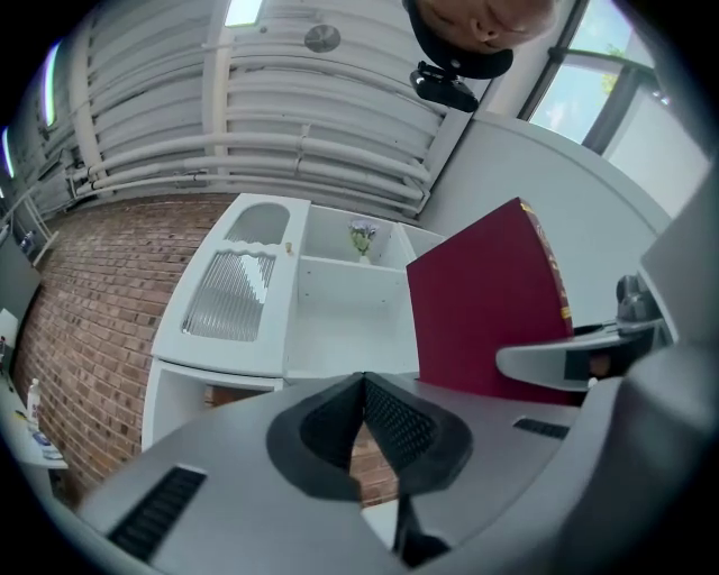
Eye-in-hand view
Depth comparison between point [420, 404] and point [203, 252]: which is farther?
point [203, 252]
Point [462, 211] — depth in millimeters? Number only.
1095
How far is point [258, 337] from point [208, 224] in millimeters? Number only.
1071
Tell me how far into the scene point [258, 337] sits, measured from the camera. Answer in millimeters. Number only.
299
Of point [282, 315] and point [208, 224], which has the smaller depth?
point [282, 315]
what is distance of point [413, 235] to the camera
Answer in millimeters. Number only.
798
